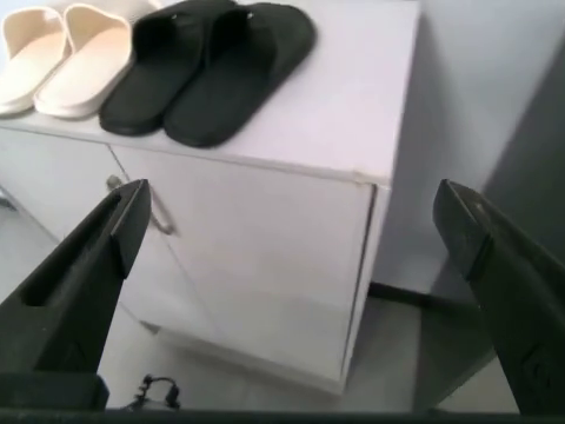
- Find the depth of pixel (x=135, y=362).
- 87.2 cm
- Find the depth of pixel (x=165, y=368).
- 86.1 cm
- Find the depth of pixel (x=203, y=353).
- 87.3 cm
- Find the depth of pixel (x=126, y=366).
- 86.9 cm
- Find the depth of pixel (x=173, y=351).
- 88.0 cm
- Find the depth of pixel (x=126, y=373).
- 86.1 cm
